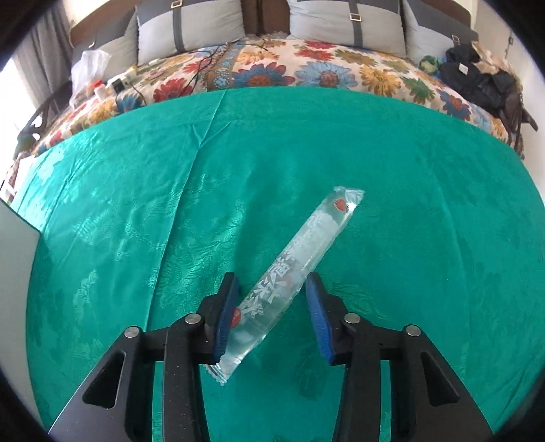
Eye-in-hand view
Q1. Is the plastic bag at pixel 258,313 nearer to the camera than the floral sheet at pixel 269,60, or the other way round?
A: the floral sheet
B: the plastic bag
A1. B

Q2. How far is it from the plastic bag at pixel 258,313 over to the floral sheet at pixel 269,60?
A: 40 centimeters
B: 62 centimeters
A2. B

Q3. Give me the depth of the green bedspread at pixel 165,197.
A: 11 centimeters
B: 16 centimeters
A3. B

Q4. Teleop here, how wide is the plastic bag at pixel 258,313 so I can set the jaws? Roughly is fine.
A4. 2 centimeters

